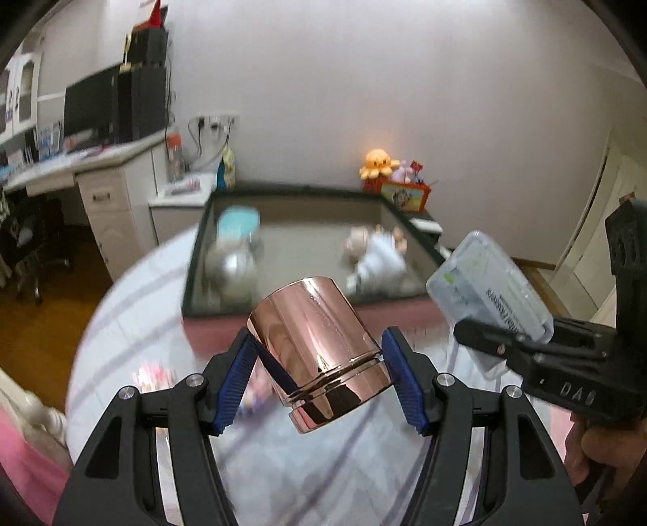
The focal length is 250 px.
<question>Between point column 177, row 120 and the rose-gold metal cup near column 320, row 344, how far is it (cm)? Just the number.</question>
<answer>150.5</answer>
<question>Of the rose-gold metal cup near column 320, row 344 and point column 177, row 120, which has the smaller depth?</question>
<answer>rose-gold metal cup near column 320, row 344</answer>
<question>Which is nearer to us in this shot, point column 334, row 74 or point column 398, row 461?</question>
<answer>point column 398, row 461</answer>
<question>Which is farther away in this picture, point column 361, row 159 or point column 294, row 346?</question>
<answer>point column 361, row 159</answer>
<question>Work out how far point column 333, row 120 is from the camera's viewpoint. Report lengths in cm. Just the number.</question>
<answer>116.5</answer>
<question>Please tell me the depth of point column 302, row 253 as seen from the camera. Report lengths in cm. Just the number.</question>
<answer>33.2</answer>
